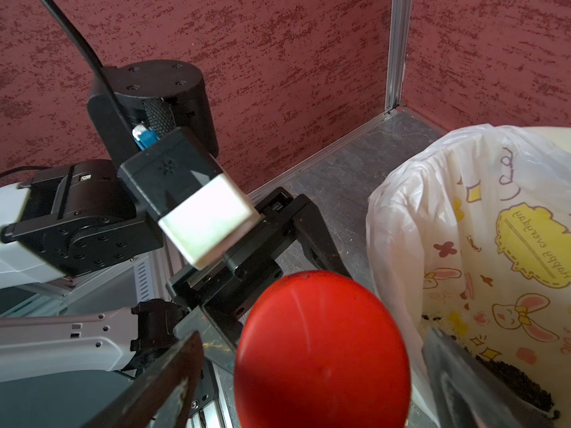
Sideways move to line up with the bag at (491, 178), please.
18.3 centimeters right
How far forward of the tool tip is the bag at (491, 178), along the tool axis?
17.1 centimeters
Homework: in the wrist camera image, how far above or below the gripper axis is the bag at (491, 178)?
0.5 centimeters up
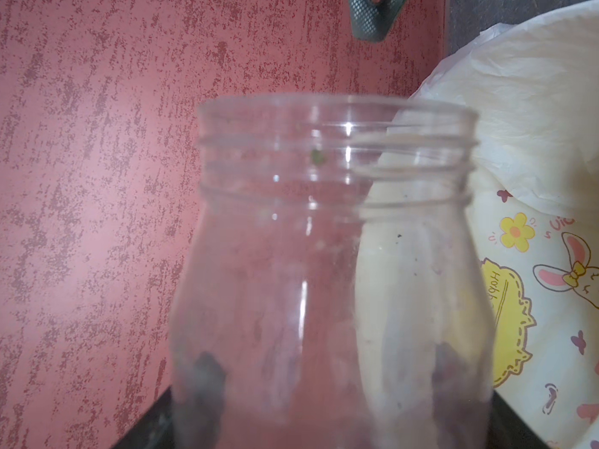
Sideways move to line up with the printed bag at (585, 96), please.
16.4 centimeters right
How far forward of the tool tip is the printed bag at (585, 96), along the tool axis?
12.6 centimeters
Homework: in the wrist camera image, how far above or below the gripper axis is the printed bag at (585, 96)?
5.8 centimeters up
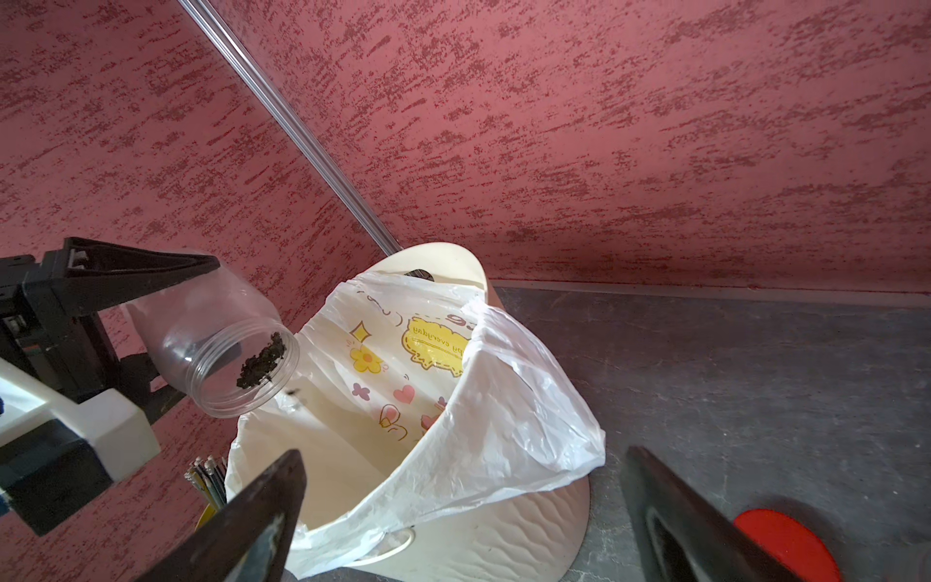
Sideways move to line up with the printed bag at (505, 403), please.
2.6 centimeters right
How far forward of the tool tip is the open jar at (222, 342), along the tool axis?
10.4 centimeters
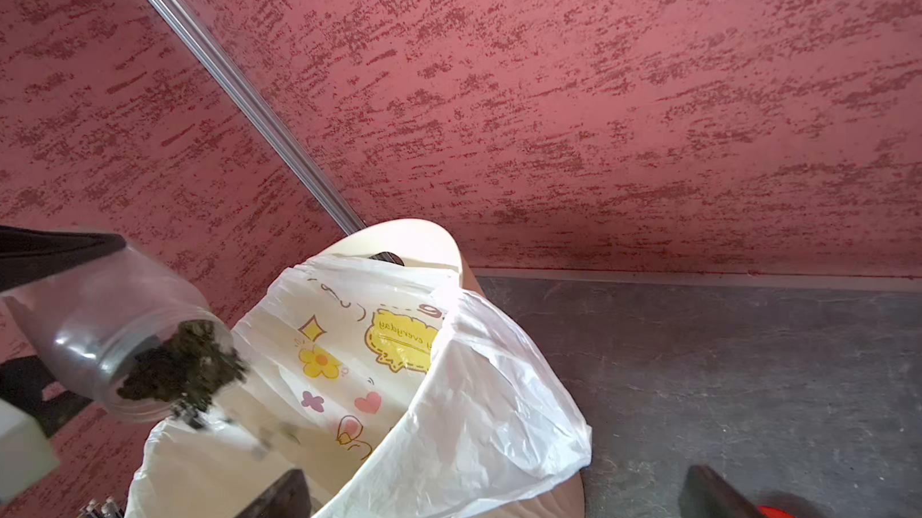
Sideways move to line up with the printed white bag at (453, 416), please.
2.0 centimeters left
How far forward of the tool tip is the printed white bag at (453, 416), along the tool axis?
7.7 centimeters
